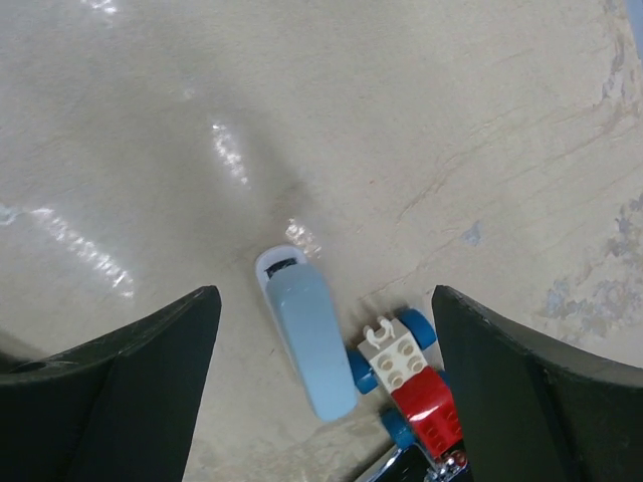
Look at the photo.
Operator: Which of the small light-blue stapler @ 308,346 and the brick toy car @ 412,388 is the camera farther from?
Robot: brick toy car
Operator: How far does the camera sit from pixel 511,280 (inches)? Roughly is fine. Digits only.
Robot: 12
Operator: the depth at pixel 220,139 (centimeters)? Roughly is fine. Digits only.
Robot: 20
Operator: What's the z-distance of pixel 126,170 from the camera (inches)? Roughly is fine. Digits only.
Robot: 8
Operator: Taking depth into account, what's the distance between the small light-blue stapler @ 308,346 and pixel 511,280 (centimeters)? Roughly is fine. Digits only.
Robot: 18
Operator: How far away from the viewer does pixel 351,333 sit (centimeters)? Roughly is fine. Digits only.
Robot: 26
